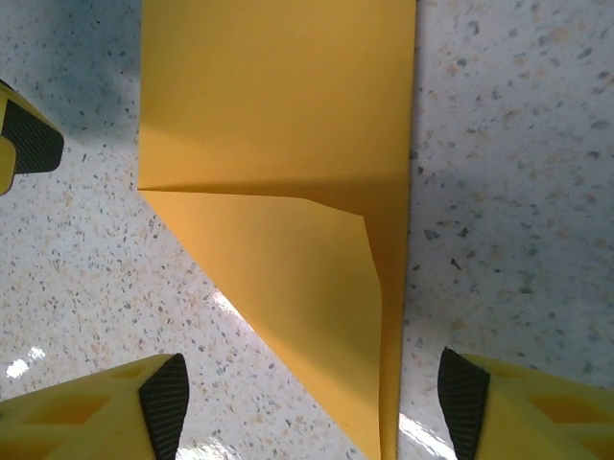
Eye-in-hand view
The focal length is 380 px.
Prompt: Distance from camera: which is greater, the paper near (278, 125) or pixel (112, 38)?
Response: pixel (112, 38)

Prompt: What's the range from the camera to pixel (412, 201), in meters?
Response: 0.124 meters

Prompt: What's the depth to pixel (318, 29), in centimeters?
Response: 13.2 centimeters

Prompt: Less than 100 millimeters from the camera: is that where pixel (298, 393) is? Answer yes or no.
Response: no

